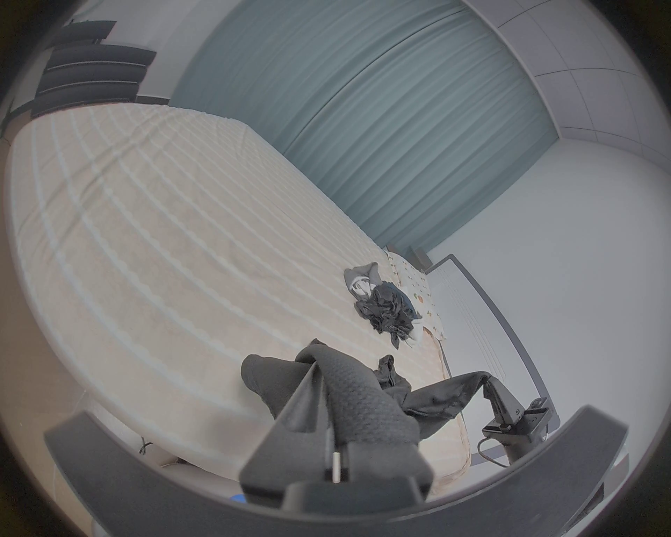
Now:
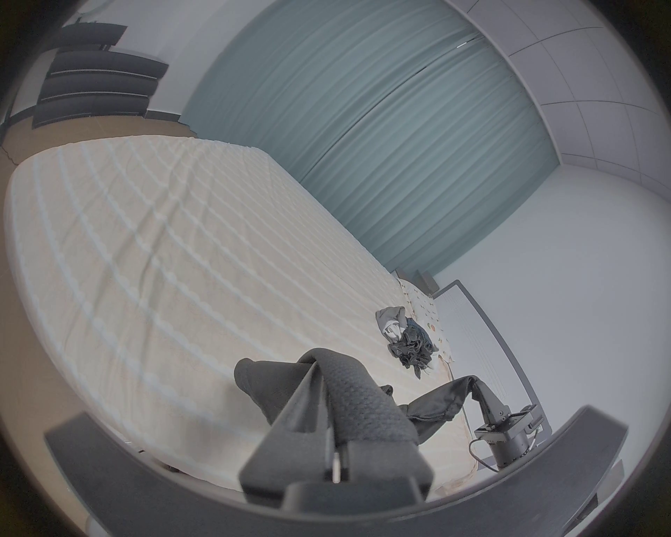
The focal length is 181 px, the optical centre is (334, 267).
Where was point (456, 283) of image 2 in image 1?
[450, 257]
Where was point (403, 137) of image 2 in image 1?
[388, 105]
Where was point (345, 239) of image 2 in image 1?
[324, 203]
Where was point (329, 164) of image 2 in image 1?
[312, 134]
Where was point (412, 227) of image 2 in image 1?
[401, 198]
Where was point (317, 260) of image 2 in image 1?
[276, 207]
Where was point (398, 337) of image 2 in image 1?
[368, 294]
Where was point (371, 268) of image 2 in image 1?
[351, 233]
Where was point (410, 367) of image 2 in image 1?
[384, 333]
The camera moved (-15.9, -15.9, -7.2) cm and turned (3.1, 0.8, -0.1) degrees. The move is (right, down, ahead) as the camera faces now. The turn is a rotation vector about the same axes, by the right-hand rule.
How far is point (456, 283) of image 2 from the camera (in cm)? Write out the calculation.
Same point in image 1: (450, 257)
Lens distortion: too large to triangulate
Depth by eye ≈ 153.5 cm
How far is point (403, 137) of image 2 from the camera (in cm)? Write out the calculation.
Same point in image 1: (388, 105)
Lens distortion: too large to triangulate
Depth by eye ≈ 129.7 cm
